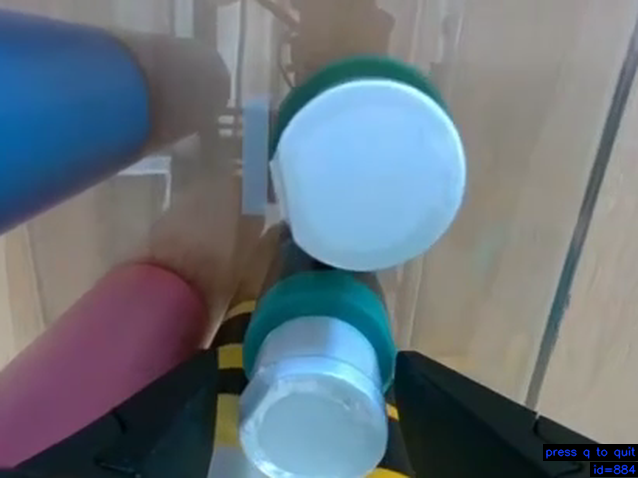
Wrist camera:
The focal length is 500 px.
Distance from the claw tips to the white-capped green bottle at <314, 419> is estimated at 2.5 centimetres.
